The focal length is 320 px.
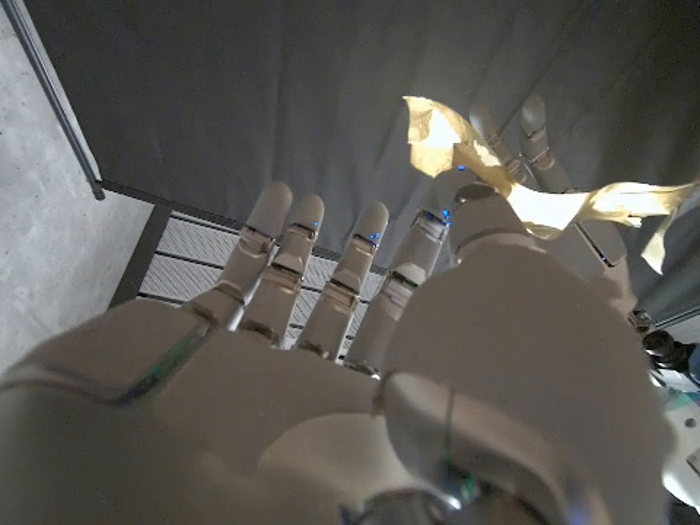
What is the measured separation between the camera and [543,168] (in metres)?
0.28

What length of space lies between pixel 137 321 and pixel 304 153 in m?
0.58

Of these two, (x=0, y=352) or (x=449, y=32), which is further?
(x=0, y=352)

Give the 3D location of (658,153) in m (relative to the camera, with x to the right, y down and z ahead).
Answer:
(0.499, -0.162, 0.548)

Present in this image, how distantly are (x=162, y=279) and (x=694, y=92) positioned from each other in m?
1.59

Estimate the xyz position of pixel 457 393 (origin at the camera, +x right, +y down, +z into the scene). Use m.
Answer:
(0.016, 0.018, 0.048)

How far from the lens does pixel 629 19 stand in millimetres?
425

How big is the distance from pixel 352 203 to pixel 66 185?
76.1 cm

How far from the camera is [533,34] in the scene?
1.443ft

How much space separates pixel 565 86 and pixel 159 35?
0.60 m

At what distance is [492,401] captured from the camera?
0.152 ft

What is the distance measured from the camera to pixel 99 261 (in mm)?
1119

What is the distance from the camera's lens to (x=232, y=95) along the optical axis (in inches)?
21.49

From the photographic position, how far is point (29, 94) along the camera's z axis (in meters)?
0.65

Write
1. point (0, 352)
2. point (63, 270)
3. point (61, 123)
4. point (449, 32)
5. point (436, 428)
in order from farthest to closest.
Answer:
point (63, 270), point (0, 352), point (61, 123), point (449, 32), point (436, 428)

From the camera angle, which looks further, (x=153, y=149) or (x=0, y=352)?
(x=0, y=352)

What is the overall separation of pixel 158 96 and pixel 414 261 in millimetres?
624

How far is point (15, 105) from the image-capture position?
62.0 centimetres

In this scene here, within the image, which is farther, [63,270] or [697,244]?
[63,270]

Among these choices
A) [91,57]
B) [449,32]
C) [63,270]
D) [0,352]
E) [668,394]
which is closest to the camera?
[668,394]

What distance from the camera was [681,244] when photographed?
70.7cm

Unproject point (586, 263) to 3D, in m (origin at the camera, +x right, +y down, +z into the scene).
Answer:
(0.199, 0.001, 0.280)

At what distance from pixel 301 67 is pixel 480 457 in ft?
1.80
